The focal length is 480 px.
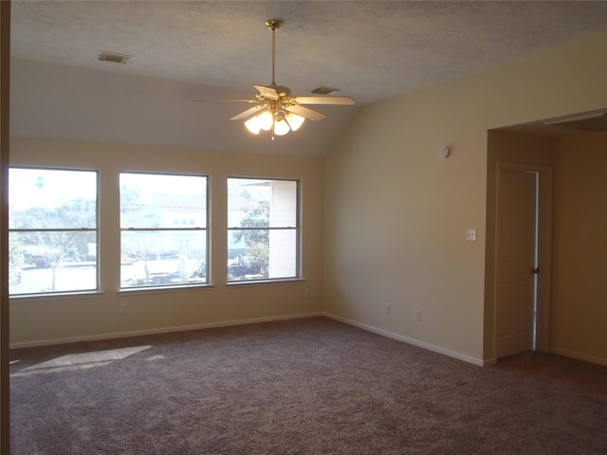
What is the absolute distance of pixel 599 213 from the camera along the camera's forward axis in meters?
5.07

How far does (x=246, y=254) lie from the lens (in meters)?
6.80

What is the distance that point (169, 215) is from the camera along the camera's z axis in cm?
623

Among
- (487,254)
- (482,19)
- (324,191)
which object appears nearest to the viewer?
(482,19)

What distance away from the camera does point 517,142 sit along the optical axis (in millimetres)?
5074

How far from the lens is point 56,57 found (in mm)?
4473

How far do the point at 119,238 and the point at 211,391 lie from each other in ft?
8.52

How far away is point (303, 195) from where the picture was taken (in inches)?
279

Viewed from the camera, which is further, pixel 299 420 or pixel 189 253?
pixel 189 253

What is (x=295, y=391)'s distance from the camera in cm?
412

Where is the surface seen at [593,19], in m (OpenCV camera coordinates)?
(2.10, -1.51, 3.50)

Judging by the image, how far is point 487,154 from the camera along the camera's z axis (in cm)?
481

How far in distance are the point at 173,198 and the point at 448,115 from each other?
11.5 ft

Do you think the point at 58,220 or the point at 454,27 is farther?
the point at 58,220

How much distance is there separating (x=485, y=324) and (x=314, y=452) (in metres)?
2.55

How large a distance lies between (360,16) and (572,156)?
3.22 meters

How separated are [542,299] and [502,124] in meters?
2.12

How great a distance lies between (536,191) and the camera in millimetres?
5426

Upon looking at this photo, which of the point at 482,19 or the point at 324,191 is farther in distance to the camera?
the point at 324,191

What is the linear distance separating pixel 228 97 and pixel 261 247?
2.23m

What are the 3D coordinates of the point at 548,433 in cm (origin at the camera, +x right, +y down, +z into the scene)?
(172, 144, 338)

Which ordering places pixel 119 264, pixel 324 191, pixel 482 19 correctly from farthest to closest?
pixel 324 191 → pixel 119 264 → pixel 482 19

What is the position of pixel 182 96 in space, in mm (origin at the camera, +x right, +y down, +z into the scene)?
(-1366, -1484, 5457)
